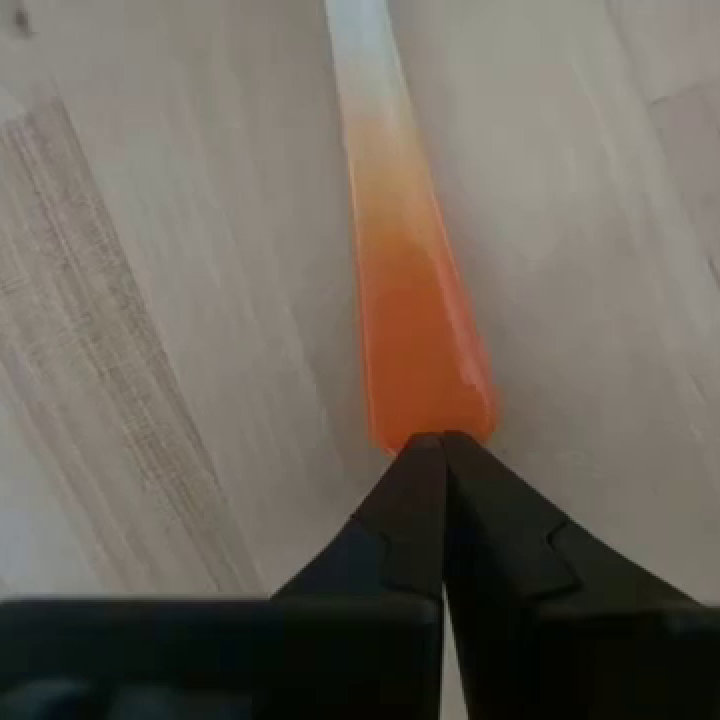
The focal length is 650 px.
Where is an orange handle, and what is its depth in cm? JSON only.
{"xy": [431, 397], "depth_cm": 9.6}
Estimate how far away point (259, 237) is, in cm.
10.0
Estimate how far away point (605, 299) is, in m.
0.10
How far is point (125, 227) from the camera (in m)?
0.10
